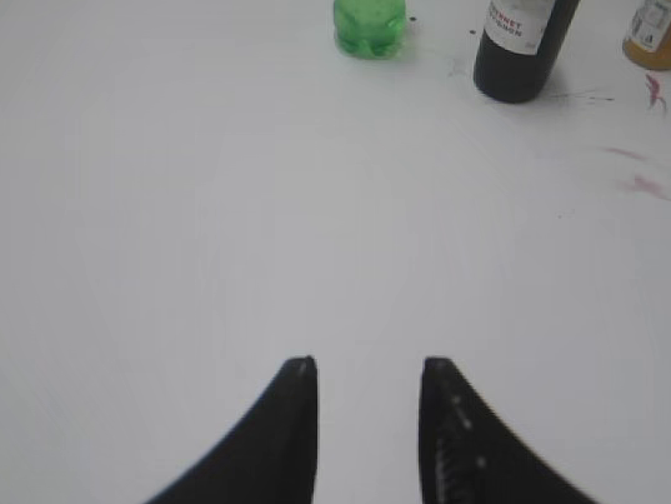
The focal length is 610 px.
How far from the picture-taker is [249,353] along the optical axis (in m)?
0.337

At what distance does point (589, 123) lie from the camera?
474mm

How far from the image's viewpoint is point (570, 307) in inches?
14.35

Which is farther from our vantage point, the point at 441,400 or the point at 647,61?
the point at 647,61

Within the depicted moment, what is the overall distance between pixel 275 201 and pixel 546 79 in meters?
0.238

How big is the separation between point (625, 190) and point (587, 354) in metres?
0.146

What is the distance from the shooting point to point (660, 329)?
14.05 inches

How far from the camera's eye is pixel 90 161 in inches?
16.67

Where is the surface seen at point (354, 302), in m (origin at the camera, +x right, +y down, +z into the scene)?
(0.011, 0.029, 0.360)

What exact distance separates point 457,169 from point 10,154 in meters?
0.306

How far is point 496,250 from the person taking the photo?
389 mm

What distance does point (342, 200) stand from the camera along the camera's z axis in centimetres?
41.1

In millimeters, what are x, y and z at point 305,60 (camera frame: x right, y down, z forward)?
(-25, -159, 509)

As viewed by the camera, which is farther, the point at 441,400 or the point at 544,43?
the point at 544,43

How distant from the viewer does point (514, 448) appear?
3.31 inches

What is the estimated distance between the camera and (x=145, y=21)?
53.2 cm

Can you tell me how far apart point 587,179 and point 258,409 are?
0.397 meters

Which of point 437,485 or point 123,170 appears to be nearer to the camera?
point 437,485

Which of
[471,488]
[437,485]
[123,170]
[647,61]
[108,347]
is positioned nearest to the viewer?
[471,488]

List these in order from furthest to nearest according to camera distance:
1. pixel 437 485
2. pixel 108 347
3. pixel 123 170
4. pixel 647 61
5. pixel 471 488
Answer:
1. pixel 647 61
2. pixel 123 170
3. pixel 108 347
4. pixel 437 485
5. pixel 471 488

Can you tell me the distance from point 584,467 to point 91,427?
0.244 meters

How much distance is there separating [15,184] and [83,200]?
4.7cm

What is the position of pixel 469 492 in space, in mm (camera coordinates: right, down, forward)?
(16, 29, 75)
